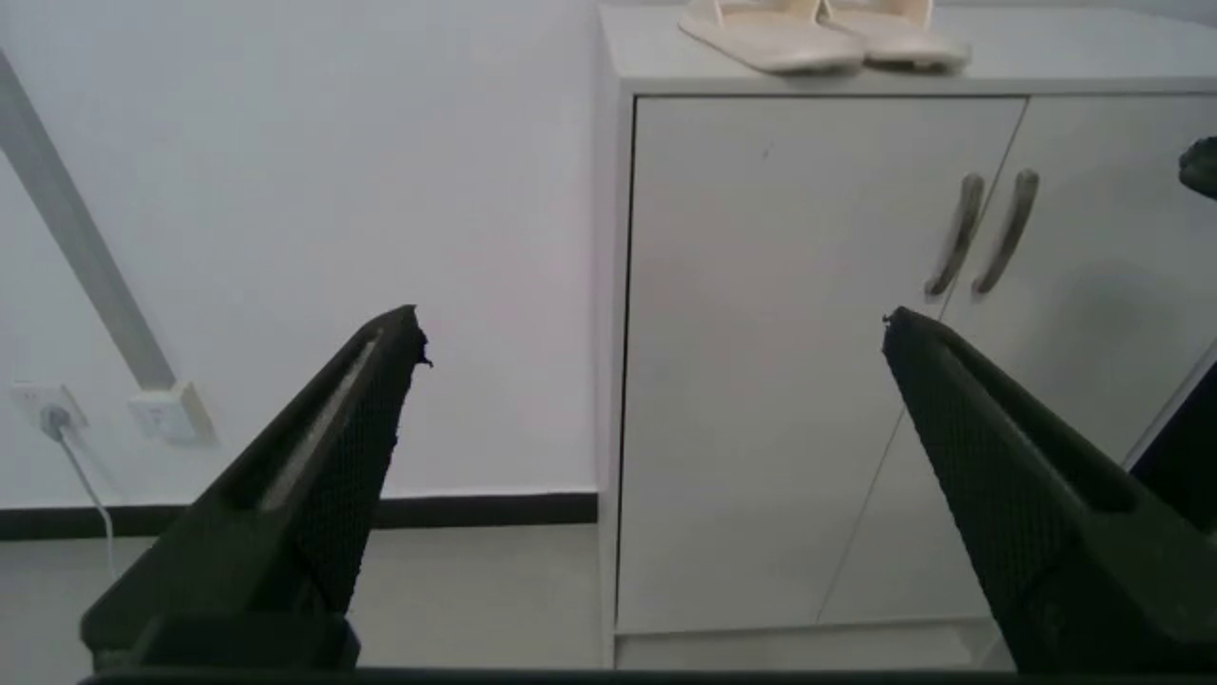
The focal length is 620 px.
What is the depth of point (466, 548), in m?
0.854
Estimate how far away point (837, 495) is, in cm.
55.2
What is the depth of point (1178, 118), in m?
0.363
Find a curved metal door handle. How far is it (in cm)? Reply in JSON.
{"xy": [974, 183], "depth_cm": 37.0}
